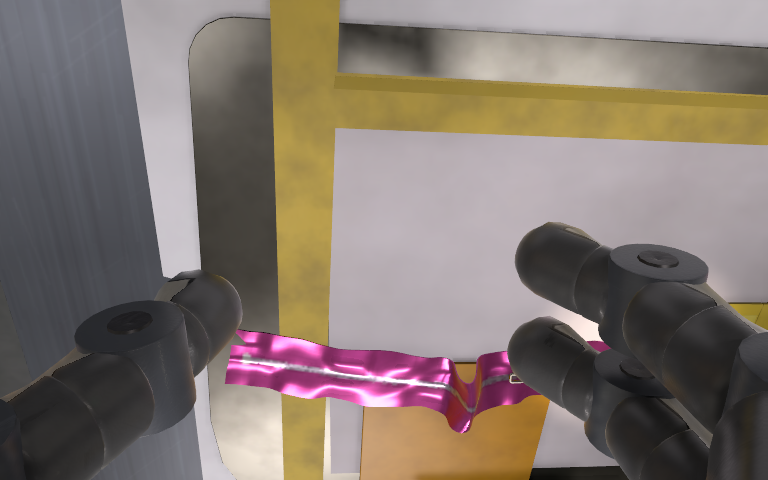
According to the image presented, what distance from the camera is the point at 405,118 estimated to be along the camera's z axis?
0.207 metres

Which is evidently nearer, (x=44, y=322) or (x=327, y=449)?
(x=44, y=322)

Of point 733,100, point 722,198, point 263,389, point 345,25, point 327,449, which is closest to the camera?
point 345,25

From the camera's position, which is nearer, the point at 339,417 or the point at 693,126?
the point at 693,126

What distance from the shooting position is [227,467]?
28.8 cm

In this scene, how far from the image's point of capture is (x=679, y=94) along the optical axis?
0.691ft

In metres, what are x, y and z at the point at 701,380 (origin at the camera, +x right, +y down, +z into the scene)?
(0.044, 0.019, 0.078)

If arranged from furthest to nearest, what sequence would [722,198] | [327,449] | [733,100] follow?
[327,449], [722,198], [733,100]

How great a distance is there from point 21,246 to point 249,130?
10.4cm

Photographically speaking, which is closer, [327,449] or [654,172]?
[654,172]

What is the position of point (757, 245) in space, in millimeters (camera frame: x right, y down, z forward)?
(162, 2, 247)

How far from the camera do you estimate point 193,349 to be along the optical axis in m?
0.109

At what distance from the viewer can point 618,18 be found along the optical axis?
0.648 ft

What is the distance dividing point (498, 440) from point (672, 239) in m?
0.131

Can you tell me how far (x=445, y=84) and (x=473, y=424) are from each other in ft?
0.557

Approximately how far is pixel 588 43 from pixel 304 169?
4.37 inches

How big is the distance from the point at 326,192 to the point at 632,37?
12.4 cm

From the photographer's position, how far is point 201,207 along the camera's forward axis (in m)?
0.218

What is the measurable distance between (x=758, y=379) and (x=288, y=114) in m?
0.168

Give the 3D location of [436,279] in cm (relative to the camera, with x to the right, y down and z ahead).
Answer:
(2.2, 1.7, 24.2)

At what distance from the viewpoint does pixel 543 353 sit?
120 millimetres

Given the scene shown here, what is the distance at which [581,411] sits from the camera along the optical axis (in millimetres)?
113

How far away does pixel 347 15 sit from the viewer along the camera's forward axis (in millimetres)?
190
